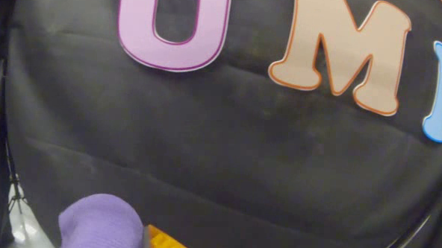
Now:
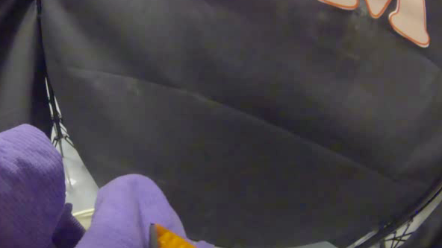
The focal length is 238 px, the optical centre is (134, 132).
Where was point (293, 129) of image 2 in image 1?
[243, 209]
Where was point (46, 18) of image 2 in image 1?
[10, 81]
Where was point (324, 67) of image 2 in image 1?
[279, 149]
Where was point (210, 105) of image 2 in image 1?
[160, 185]
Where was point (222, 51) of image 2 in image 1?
[175, 135]
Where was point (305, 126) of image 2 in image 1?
[256, 206]
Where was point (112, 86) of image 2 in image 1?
[67, 158]
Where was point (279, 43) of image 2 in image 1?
[234, 127]
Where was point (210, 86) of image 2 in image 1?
[162, 168]
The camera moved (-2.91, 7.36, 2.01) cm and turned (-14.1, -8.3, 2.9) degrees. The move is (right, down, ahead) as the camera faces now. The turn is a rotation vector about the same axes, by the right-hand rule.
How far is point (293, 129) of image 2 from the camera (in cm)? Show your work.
Same point in image 1: (243, 209)
Lens distortion: too large to triangulate
Depth ≈ 44.6 cm
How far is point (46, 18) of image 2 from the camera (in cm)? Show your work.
Same point in image 1: (10, 81)
Lens distortion: too large to triangulate
Depth ≈ 60.9 cm
